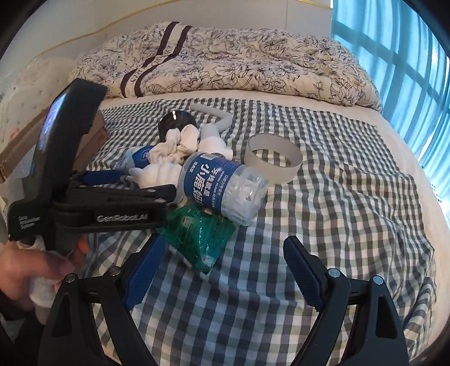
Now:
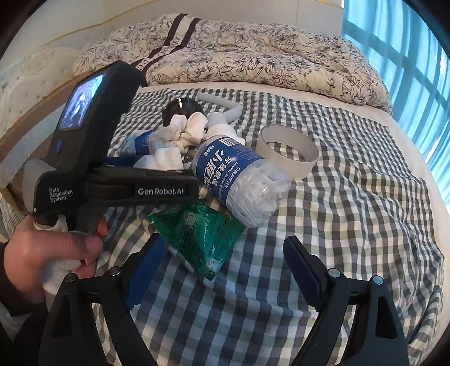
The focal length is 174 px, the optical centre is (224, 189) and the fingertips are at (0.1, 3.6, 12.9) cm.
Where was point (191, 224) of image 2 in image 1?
[188, 226]
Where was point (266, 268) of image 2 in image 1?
[254, 263]
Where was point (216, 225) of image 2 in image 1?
[209, 226]
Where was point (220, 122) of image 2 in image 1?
[210, 135]
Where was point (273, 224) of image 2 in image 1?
[261, 224]
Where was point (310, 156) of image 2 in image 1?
[295, 160]
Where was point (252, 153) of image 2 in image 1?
[234, 163]
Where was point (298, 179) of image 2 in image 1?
[283, 183]
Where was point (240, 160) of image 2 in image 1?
[226, 169]
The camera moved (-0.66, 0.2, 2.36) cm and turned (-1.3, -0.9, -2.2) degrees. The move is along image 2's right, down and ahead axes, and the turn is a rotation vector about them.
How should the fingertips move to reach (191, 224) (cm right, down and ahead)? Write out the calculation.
Same point in image 1: (188, 226)
Lens distortion: small
Corrected for the turn = (188, 226) rotated by (1.3, 0.9, 2.2) degrees = (190, 220)
Shift in y = 220 - 224 = -4 px, too small to triangulate
Depth by eye ~ 14.1 cm
Right of the camera = (x - centre x) * depth / focal length = (191 - 224) * 14.1 / 174 = -2.7 cm
Down from the camera = (y - centre y) * depth / focal length = (224 - 189) * 14.1 / 174 = 2.8 cm
From the fingertips = (right, down, depth) - fingertips = (-2.7, 2.8, 14.1) - (0.1, 3.6, 12.9) = (-2.8, -0.8, 1.2) cm
If I closed now, would that point be between the fingertips? maybe
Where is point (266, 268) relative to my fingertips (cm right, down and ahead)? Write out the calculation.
Same point in image 1: (254, 263)
Lens distortion: too large to triangulate
Depth by eye ~ 13.8 cm
Right of the camera ~ 3.6 cm
Down from the camera ~ 6.9 cm
From the fingertips = (right, down, depth) - fingertips = (3.6, 6.9, 13.8) - (0.1, 3.6, 12.9) = (3.5, 3.3, 0.9) cm
If I closed now, would that point be between the fingertips? no
